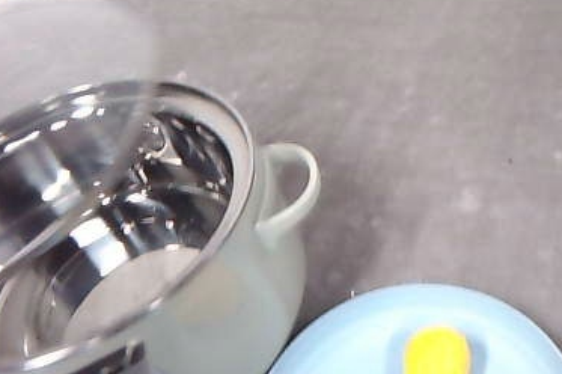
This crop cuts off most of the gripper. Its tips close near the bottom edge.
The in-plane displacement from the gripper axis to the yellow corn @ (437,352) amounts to 3.5 cm right and 14.6 cm down.
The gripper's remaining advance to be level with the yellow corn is 24.0 cm.
